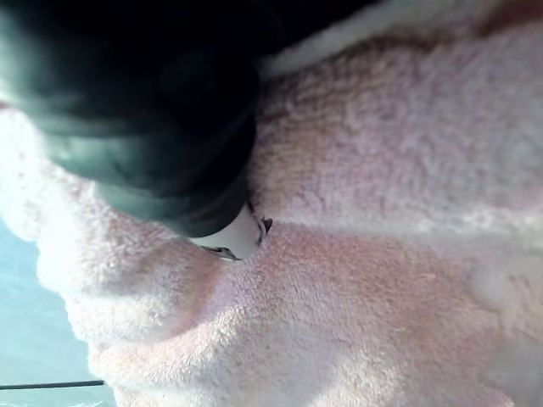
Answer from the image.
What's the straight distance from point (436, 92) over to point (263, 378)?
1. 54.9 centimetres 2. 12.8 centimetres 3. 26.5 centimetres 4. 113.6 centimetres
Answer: 2.
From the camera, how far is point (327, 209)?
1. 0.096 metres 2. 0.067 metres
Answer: 1.
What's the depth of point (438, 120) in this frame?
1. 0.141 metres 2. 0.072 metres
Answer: 2.
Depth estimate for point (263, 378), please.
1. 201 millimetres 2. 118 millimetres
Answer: 2.
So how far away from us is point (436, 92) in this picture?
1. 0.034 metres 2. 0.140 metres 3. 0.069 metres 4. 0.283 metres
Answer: 3.
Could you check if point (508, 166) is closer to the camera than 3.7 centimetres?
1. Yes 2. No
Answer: 2.
